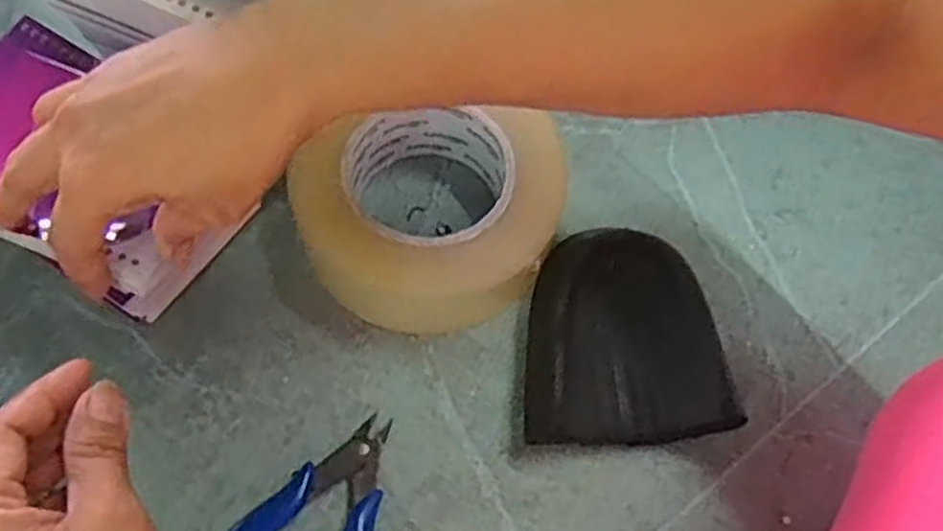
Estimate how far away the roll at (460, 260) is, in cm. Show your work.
Endpoints: (287, 191), (568, 191)
Actual size: about 13.9 cm
Apparent size = 568 - 287 = 281 px
Focal length: about 770 px
Distance from the camera = focal length * actual size / apparent size = 770 * 13.9 / 281 = 38.1 cm
